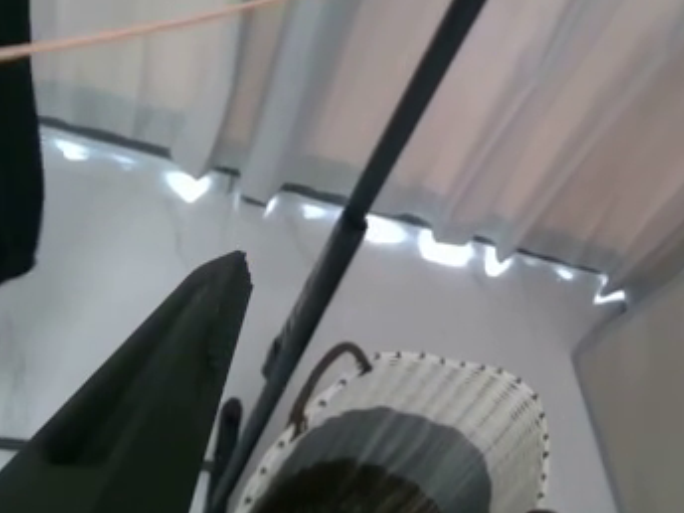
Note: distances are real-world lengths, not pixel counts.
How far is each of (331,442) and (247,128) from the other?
0.743 meters

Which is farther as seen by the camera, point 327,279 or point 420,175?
point 420,175

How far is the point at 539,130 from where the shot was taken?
1417mm

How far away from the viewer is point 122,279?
52.48 inches

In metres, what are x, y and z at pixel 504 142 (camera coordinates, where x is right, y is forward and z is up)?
(0.366, 1.430, 0.261)

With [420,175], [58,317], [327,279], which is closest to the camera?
[327,279]

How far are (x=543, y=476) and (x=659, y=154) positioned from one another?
101.5 centimetres

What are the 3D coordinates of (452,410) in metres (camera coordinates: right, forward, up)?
(0.169, 0.971, -0.237)

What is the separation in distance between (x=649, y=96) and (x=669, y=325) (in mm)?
517

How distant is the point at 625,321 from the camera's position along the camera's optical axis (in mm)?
1497

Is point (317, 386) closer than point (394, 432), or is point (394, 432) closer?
point (317, 386)

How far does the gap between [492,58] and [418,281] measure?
559 millimetres

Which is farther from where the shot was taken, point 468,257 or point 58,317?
point 468,257

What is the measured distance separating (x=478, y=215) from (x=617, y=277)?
518 mm

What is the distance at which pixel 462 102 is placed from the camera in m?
1.394

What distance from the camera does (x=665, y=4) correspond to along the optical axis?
1.155 meters

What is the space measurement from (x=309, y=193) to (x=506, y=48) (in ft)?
1.915

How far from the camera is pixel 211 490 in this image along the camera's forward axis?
1094 millimetres

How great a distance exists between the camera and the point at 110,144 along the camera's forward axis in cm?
151.7

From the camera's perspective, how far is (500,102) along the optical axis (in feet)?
4.525

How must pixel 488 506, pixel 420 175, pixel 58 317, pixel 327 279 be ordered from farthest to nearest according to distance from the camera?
pixel 420 175 > pixel 58 317 > pixel 488 506 > pixel 327 279

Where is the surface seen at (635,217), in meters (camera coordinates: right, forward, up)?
(0.797, 1.664, 0.109)

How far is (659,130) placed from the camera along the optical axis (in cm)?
143.3
